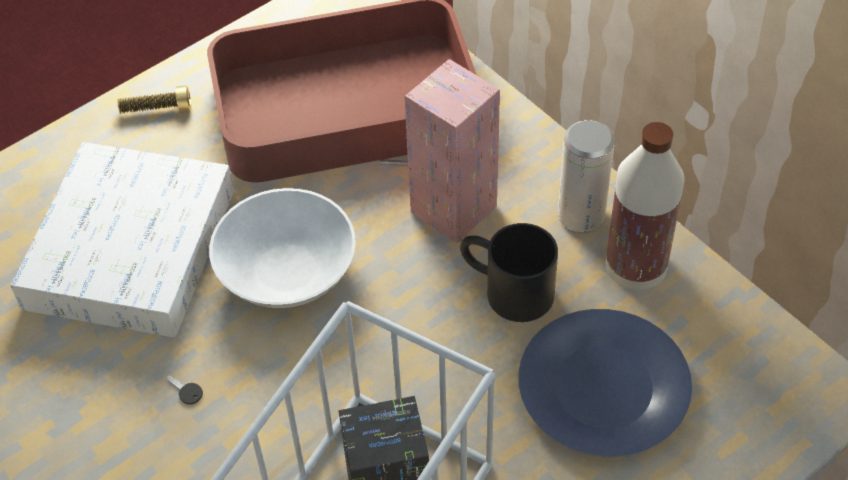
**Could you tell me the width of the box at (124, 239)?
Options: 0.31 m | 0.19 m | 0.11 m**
0.19 m

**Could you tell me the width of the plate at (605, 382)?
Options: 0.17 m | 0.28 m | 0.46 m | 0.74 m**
0.17 m

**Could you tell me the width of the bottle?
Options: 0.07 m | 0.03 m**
0.07 m

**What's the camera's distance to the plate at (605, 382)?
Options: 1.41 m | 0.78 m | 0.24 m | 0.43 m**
1.41 m

